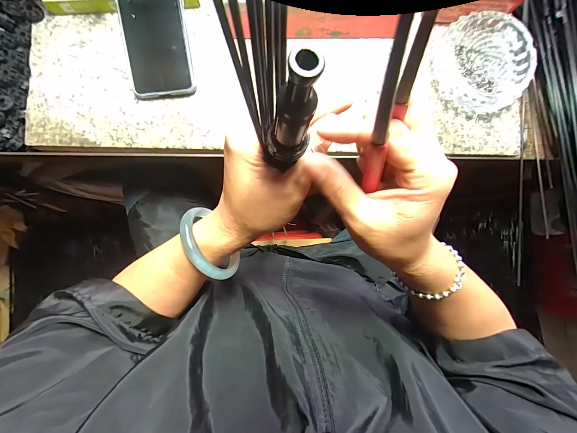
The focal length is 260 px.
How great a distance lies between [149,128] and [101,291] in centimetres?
19.7

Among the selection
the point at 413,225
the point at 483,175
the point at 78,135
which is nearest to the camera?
the point at 413,225

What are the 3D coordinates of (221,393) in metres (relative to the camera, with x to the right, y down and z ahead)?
(-0.049, 0.130, 0.193)

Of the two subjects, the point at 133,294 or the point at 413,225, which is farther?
the point at 133,294

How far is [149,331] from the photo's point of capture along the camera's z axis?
9.94 inches

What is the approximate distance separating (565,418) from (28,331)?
0.43m

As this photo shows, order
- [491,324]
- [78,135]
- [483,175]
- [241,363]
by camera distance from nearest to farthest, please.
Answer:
[241,363]
[491,324]
[78,135]
[483,175]

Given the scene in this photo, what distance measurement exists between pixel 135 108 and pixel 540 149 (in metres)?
0.55

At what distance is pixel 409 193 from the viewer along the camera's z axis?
0.15m

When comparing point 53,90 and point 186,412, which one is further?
point 53,90

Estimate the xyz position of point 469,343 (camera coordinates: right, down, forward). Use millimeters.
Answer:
(172, 120, 247)

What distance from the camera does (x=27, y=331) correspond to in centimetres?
20.9

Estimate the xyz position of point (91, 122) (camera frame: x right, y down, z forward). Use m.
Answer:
(-0.240, -0.114, 0.317)

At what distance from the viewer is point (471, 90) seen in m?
0.34

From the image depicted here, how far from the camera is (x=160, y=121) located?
32.3 cm

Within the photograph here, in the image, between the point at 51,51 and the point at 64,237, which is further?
the point at 64,237

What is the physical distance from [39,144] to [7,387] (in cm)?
26.4

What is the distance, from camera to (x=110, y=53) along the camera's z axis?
32.6 cm

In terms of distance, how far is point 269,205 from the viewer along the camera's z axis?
0.571 ft

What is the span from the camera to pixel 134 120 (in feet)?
1.05

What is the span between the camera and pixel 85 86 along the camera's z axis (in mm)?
321

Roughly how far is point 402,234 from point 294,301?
202mm

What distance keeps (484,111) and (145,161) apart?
1.703 ft
